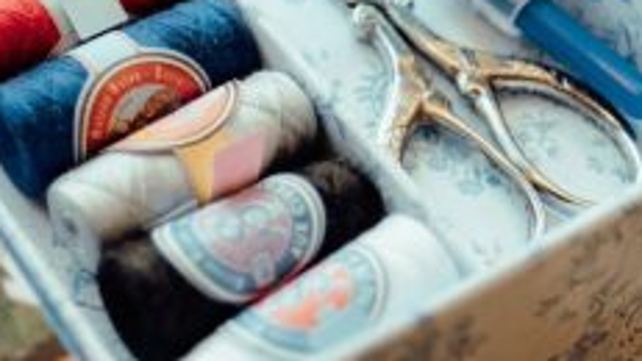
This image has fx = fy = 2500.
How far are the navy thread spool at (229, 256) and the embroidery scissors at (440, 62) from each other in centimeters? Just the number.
6.4
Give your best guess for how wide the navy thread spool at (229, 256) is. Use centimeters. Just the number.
1.7
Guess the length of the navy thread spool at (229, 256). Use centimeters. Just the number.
4.7
